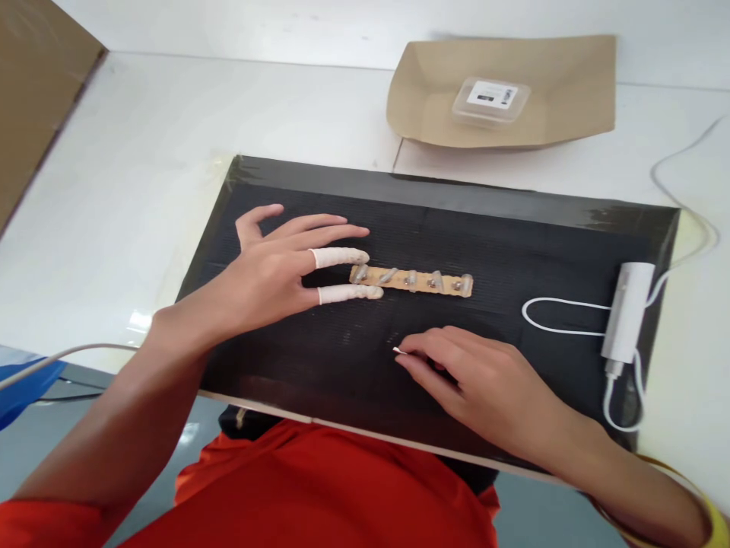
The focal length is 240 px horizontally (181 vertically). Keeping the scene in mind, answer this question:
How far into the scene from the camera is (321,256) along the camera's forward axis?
167 mm

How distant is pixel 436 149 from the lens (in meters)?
0.24

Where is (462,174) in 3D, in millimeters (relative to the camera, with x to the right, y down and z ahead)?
(99, -132, 237)

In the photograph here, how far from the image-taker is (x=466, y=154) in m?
0.24

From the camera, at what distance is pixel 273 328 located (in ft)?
0.78

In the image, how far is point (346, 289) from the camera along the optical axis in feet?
0.64

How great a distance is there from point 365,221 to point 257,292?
0.14 m

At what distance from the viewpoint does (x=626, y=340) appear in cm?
19.2

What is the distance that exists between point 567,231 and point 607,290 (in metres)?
0.08

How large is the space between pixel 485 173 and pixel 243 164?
0.854 ft

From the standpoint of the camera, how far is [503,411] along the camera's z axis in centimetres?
14.5

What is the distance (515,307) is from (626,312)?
0.266 ft

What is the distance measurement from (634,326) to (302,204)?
1.086ft

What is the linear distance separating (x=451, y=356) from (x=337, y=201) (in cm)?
21.3

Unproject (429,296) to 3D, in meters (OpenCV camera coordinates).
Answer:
(0.061, 0.029, 0.225)

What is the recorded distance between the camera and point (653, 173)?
0.709 ft

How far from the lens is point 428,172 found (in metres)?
0.24

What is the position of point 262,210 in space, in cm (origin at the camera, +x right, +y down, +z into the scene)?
(-8.2, -6.7, 18.9)
